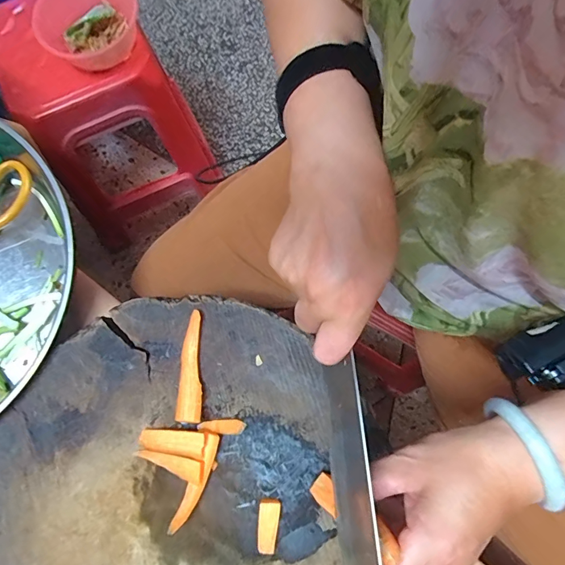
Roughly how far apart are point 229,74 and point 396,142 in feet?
4.30

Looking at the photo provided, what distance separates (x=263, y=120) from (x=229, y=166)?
20.4 centimetres

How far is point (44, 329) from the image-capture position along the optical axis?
0.40 meters

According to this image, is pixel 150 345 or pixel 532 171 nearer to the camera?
pixel 532 171

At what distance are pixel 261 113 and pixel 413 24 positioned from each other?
120.5 centimetres

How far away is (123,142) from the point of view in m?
1.29

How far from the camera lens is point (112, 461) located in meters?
0.34

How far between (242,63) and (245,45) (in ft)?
0.24

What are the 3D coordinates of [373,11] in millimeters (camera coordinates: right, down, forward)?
(50, -149, 225)

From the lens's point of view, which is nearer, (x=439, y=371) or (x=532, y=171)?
(x=532, y=171)

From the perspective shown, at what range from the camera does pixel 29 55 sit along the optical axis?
2.467 ft

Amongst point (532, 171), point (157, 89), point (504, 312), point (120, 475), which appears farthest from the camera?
point (157, 89)

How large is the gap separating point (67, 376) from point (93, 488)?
99 mm

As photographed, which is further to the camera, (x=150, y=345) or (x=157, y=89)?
(x=157, y=89)

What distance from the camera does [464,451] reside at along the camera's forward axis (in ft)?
0.84

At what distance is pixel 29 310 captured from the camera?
1.322ft

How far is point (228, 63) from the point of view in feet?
4.54

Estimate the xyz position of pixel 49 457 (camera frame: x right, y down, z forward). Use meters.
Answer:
(-0.203, 0.152, 0.340)

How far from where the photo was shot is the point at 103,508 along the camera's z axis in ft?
1.09

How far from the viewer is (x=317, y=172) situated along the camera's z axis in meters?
0.25

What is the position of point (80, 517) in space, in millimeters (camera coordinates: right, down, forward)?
(-170, 198, 330)

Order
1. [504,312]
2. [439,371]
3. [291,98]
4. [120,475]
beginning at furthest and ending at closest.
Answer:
[439,371], [504,312], [120,475], [291,98]

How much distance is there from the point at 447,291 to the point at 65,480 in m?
0.37
